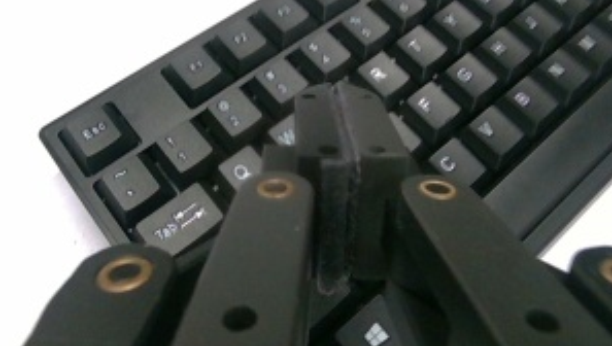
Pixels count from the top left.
pixel column 264, row 231 camera distance - 0.069 meters.
pixel column 71, row 202 or pixel column 334, row 110 farther away - Pixel column 71, row 202.
d(pixel column 71, row 202, the long black plastic keyboard at column 483, row 50) - 0.150 meters.
which nearer pixel column 357, row 235 vs the long black plastic keyboard at column 483, row 50 - Pixel column 357, row 235.
